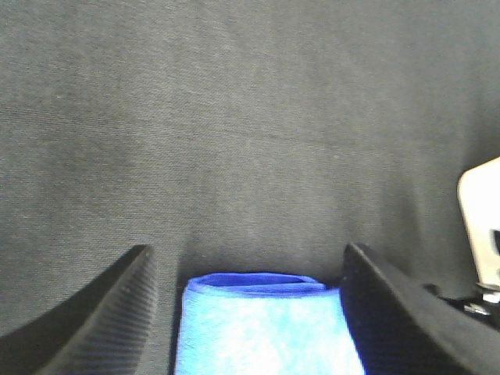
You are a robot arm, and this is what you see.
Prompt: Distance, please: fingertips to the towel at x=262, y=323.
Response: 6.4 inches.

